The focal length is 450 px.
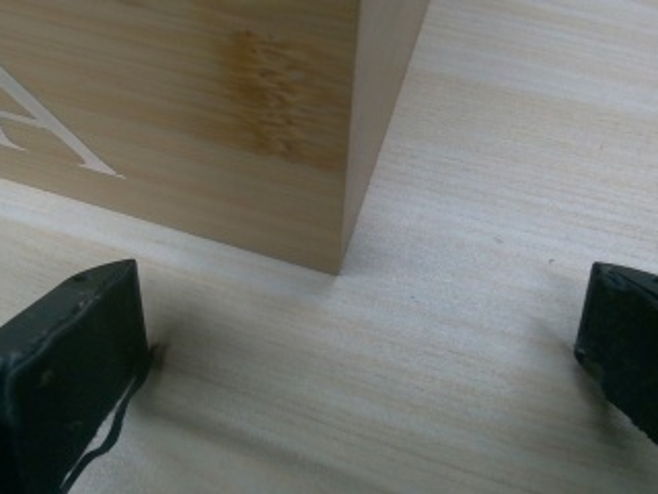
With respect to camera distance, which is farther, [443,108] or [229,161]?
[443,108]

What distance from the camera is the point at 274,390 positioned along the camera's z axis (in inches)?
3.57

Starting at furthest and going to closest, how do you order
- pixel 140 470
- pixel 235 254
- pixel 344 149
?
1. pixel 235 254
2. pixel 140 470
3. pixel 344 149

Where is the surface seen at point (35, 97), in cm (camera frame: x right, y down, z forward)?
(-5.0, -2.6, 7.5)

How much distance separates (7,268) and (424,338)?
3.81 inches

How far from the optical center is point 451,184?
115 mm

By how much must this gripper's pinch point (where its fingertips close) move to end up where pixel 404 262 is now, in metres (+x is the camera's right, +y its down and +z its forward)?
(0.011, -0.003, -0.008)

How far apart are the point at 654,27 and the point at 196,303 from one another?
0.164 m

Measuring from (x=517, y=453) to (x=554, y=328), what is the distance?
0.028 meters

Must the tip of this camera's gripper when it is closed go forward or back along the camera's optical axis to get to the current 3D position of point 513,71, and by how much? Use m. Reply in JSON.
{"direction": "forward", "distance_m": 0.022}

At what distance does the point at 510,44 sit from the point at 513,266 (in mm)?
77

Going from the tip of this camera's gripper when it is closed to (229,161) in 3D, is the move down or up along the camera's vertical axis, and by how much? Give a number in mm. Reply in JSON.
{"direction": "up", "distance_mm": 21}

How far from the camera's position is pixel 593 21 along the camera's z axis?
0.145 metres

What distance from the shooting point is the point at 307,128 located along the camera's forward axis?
62 mm

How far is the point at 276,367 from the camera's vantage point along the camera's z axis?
0.304ft

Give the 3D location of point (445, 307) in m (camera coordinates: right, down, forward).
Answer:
(0.026, 0.013, 0.099)

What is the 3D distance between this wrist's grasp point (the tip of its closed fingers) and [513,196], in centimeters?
4.4

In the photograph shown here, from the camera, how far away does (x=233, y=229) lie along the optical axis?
97 millimetres

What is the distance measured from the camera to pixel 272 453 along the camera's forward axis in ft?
0.280

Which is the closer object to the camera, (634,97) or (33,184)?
(33,184)

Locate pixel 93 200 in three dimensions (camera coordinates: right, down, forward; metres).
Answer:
(-0.057, -0.011, 0.107)

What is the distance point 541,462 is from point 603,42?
0.417 ft

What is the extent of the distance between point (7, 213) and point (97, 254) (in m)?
0.028

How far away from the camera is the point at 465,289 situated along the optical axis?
10.2 cm

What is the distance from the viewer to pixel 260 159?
0.071 meters

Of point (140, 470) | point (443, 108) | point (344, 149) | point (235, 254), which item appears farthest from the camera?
point (443, 108)

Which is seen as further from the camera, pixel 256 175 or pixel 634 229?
pixel 634 229
